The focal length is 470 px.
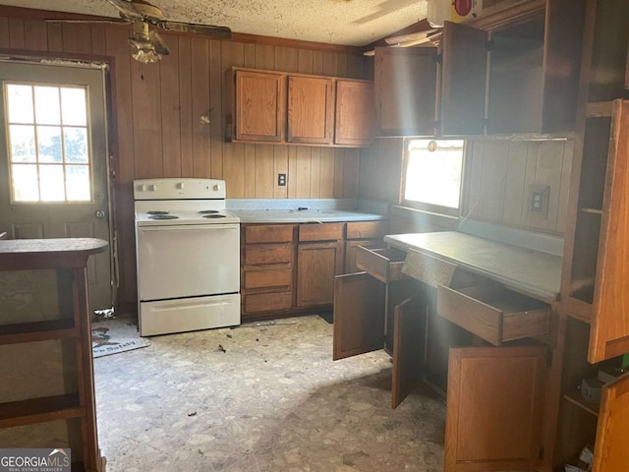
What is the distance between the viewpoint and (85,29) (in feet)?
11.6

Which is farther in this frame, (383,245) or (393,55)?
(383,245)

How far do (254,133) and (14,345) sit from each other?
2.48 m

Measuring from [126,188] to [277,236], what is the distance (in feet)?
4.23

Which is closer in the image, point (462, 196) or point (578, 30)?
point (578, 30)

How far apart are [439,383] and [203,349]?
5.20 feet

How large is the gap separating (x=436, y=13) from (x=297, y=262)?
6.79 ft

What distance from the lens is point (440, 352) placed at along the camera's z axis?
107 inches

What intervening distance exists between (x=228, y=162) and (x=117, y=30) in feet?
4.26

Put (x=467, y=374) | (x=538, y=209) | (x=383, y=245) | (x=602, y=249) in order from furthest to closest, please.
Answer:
(x=383, y=245) → (x=538, y=209) → (x=467, y=374) → (x=602, y=249)

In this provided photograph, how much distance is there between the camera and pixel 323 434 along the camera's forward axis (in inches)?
90.4

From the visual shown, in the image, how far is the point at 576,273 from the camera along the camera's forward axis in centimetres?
177

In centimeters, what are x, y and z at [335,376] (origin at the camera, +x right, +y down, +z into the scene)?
(13, 86, 290)

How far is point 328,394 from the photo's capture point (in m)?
2.67

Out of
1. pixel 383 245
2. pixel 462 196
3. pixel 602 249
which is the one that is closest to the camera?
pixel 602 249

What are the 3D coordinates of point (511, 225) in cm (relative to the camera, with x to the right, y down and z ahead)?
(113, -6, 272)

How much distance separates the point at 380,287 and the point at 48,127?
2757mm

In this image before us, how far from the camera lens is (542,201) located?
252 centimetres

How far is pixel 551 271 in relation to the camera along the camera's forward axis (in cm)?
211

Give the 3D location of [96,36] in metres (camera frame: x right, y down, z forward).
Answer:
(-1.65, -1.51, 3.58)

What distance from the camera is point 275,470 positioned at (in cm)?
202

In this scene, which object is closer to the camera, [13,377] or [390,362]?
[13,377]

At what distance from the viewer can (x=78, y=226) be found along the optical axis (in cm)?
373
